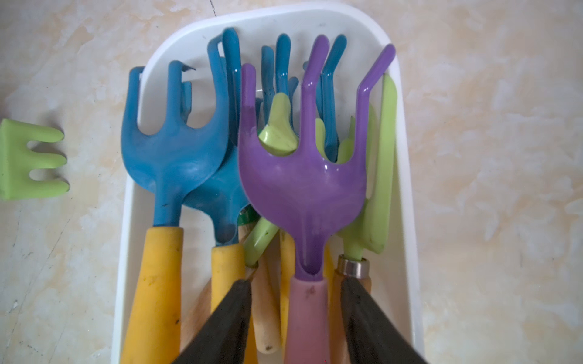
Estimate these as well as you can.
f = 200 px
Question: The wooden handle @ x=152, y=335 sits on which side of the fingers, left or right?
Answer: Left

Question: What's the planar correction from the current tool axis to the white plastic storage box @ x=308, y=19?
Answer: 1 centimeter to the right, 11 centimeters up

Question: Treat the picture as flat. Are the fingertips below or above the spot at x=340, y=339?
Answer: Above

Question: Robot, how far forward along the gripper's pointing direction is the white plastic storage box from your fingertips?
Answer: 10 centimeters

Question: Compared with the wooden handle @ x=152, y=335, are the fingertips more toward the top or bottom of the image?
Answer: Top

